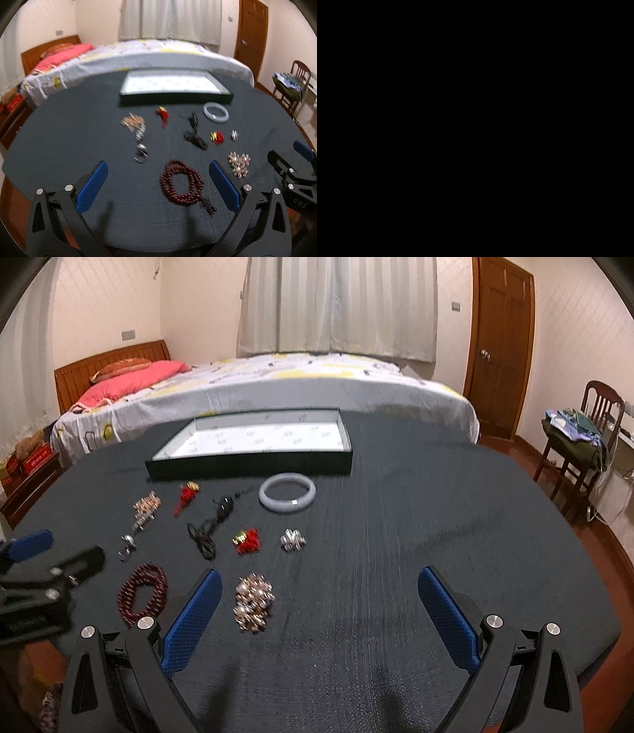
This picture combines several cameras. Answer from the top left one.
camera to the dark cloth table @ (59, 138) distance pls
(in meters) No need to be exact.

0.22 m.

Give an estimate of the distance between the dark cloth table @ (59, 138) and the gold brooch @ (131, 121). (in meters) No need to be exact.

0.19 m.

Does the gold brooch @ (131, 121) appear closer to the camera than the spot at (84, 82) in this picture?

Yes.

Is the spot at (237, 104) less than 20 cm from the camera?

No.

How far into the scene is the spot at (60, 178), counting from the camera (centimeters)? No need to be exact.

15 cm.

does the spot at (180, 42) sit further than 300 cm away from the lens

No.

